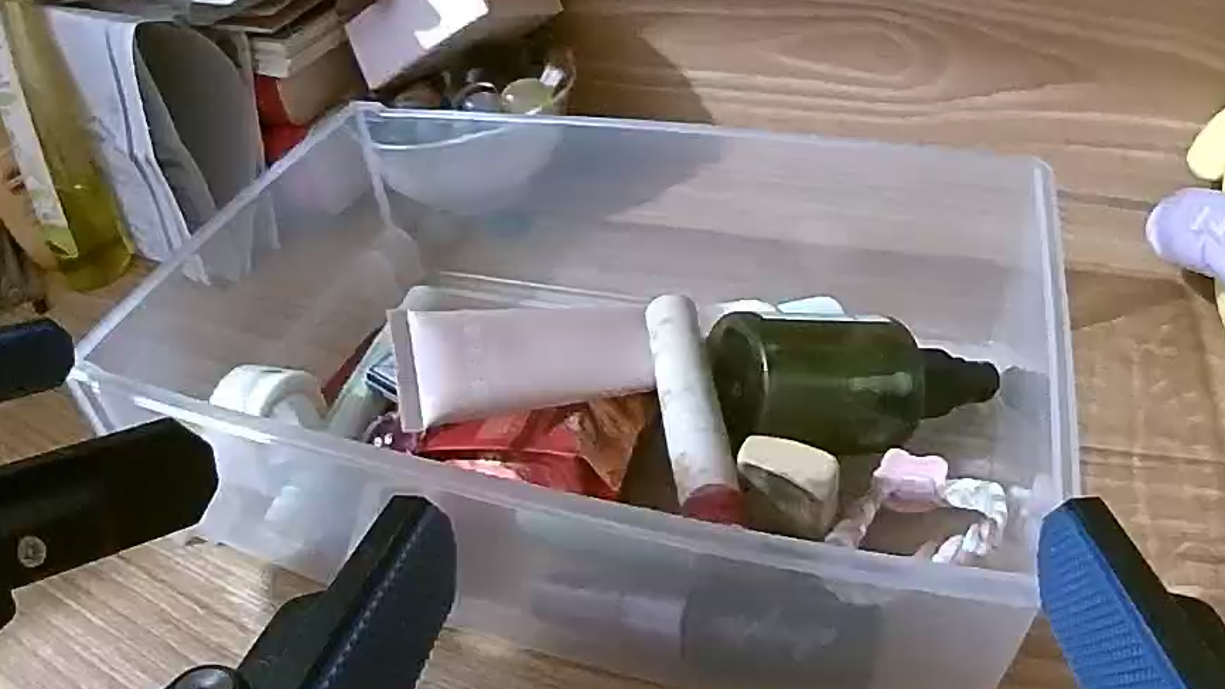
[request] Always grabbing the leftmost remaining item in view, which of the white tube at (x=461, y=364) or the dark green bottle at (x=839, y=384) gets picked second?
[reply] the dark green bottle
[request] Relative to the dark green bottle at (x=839, y=384), is steering to the right a move toward or away from it?
[reply] toward
